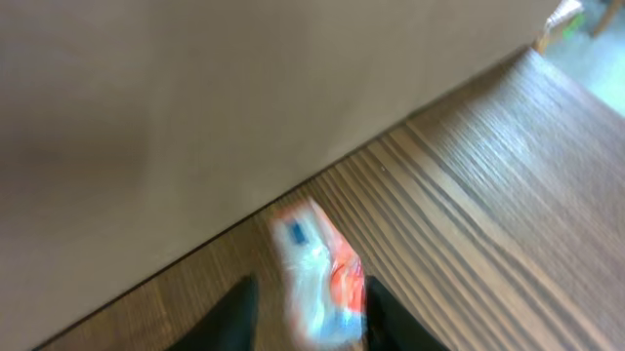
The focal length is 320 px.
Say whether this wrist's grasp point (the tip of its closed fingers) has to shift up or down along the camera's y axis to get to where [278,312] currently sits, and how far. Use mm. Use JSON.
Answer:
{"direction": "down", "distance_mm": 75}

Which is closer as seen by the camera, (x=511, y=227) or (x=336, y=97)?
(x=336, y=97)

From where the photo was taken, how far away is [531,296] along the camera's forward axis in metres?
0.225

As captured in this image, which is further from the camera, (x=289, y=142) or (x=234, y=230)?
(x=234, y=230)

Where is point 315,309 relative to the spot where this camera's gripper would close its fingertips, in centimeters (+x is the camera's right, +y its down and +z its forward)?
(0.5, 7.0, 15.0)

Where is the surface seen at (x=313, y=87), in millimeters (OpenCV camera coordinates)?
(3, -49, 178)

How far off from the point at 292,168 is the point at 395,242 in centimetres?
10.3

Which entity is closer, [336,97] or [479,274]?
[336,97]

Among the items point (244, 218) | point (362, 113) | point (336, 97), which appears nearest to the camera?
point (336, 97)

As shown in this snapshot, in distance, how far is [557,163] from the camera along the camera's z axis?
0.258 meters

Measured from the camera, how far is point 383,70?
0.200 meters

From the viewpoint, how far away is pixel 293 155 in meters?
0.225

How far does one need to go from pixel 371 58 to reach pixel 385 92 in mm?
45

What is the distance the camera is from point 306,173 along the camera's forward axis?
0.264 meters

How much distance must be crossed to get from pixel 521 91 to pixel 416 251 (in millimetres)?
180

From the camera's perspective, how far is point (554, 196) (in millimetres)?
248

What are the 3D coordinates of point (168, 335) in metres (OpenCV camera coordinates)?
(-0.117, 0.134, 0.260)

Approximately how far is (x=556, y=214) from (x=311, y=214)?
192 mm

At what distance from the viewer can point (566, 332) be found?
0.213 meters

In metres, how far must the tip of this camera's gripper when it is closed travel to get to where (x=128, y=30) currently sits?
0.102

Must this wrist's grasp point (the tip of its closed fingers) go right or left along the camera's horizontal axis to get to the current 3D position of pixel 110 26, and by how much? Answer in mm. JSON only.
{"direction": "left", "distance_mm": 63}

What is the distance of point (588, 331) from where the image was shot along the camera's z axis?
212 millimetres

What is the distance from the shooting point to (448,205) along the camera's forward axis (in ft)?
0.853

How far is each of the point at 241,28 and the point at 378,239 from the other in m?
0.194

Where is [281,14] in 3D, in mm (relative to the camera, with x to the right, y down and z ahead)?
(-11, -66, 130)

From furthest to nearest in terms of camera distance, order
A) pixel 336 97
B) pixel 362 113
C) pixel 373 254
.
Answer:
pixel 373 254 > pixel 362 113 > pixel 336 97

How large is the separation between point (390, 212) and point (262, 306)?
0.428ft
